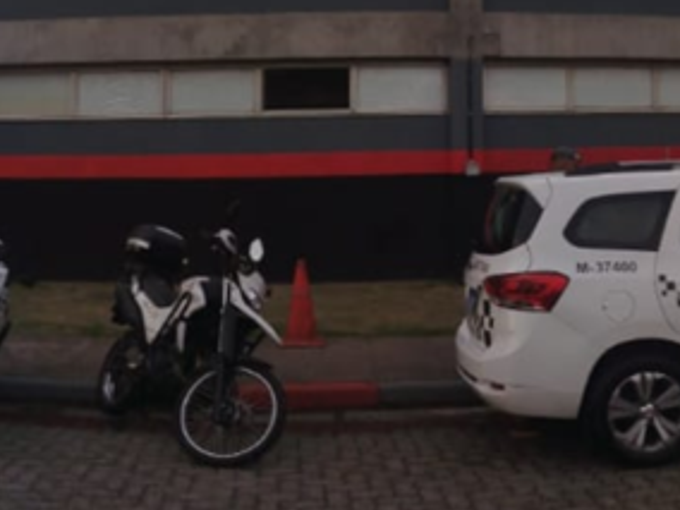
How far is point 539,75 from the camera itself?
1091cm

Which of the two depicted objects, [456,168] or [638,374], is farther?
[456,168]

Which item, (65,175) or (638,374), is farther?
(65,175)

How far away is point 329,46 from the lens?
10.5 meters

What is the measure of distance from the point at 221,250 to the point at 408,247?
6013 millimetres

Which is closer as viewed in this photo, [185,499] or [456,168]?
[185,499]

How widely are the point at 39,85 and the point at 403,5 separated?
5.29m

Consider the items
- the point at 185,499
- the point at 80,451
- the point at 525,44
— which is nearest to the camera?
the point at 185,499

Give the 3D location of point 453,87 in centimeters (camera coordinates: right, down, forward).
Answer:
(159, -233, 1055)

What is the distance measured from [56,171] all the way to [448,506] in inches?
341

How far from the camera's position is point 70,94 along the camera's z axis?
11178 millimetres

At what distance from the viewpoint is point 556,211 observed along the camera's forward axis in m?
4.70

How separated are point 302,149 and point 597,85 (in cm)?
440

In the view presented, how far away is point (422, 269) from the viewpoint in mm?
10939

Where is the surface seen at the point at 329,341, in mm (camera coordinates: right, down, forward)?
(-76, 781, 7705)

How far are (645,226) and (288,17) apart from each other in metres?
7.02

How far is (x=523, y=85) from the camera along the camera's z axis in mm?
10869

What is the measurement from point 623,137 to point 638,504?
810cm

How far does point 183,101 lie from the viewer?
1092cm

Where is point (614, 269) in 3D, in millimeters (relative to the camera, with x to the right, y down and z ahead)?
(1620, 71, 4574)

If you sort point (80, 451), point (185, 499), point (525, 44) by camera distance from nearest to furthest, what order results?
point (185, 499) < point (80, 451) < point (525, 44)

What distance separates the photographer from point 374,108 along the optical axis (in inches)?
422

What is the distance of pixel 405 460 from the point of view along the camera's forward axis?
5017 mm
